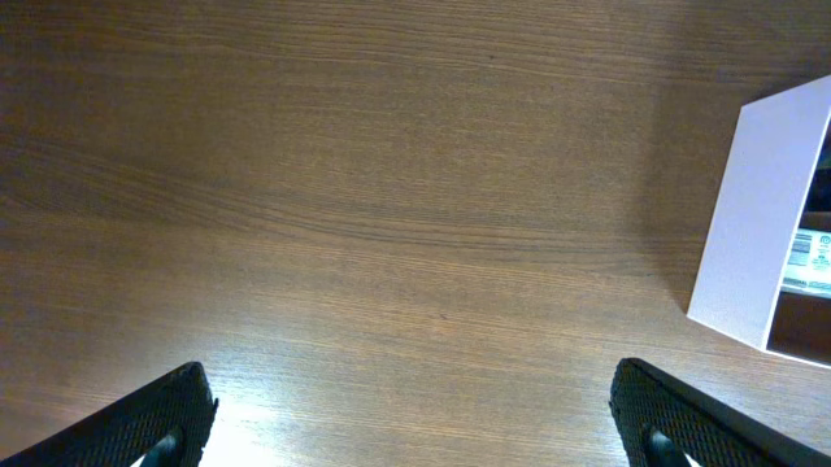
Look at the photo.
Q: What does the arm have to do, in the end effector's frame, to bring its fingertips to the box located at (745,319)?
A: 23.8 centimetres right, 11.6 centimetres down, 17.4 centimetres forward
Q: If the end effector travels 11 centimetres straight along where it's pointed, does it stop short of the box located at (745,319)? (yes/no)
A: yes
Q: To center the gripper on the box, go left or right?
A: right
